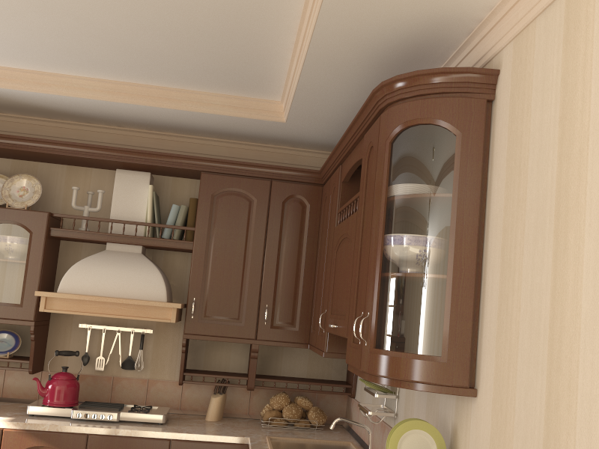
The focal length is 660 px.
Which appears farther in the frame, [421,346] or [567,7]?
[421,346]

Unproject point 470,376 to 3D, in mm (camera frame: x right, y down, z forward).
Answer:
(524, 464, 2013)

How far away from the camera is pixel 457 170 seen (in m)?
2.08

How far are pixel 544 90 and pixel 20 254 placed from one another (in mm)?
2935

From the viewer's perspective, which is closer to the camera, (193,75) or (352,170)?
(352,170)

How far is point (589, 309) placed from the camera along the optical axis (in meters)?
1.41

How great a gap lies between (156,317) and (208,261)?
1.41 feet

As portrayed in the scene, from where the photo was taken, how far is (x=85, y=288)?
11.8 ft

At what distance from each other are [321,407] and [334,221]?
1.35m

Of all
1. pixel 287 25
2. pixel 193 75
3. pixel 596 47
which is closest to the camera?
pixel 596 47

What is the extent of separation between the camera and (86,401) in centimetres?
367

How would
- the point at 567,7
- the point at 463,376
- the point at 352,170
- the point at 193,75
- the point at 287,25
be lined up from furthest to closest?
the point at 193,75 > the point at 352,170 > the point at 287,25 > the point at 463,376 > the point at 567,7

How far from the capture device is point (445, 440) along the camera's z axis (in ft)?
7.31

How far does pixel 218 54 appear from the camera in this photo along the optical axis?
118 inches

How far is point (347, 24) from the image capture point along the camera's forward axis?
7.58 feet

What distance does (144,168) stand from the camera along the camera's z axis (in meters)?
3.91

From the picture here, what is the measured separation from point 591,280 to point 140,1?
192cm

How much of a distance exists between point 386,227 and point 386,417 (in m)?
1.21

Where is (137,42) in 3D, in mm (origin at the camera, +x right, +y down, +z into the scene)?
(-708, -797, 2940)

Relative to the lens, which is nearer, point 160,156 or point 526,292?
point 526,292

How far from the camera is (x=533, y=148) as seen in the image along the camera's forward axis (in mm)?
1782

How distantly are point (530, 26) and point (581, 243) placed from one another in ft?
2.42

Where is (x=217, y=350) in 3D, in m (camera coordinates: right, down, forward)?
(-0.49, 0.76, 3.99)
